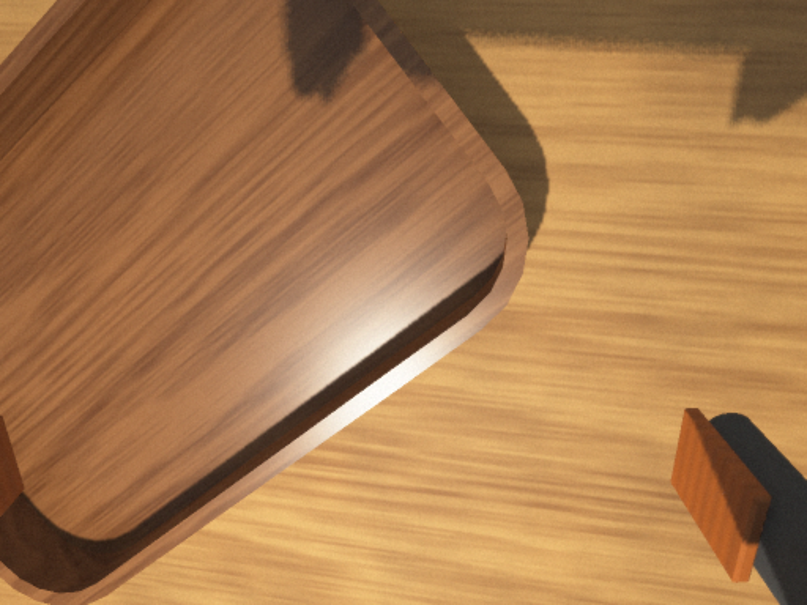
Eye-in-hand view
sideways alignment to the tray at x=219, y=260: left 2.3 in
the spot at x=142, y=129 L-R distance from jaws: left 3.3 in
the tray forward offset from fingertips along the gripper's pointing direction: 5.3 in
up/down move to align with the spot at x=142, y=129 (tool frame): up 1.3 in
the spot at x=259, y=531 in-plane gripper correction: left 2.0 in, then down 5.0 in
